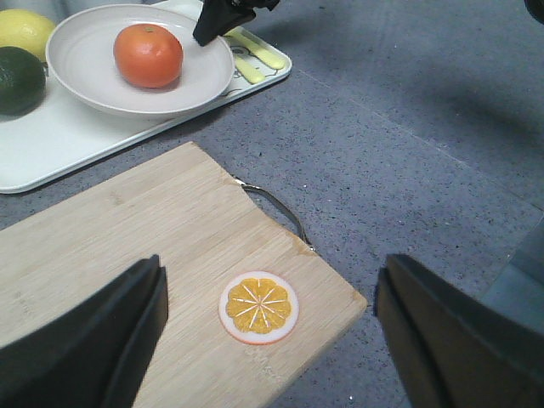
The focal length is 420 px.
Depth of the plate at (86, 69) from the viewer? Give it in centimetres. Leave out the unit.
49.0
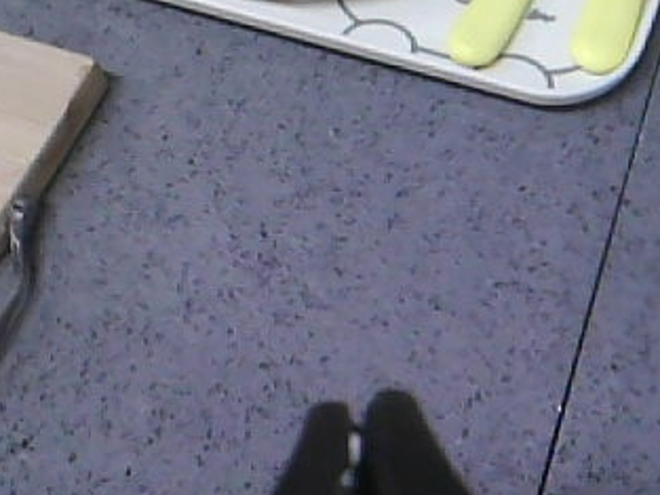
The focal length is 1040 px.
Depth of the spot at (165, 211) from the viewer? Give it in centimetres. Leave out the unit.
39.1
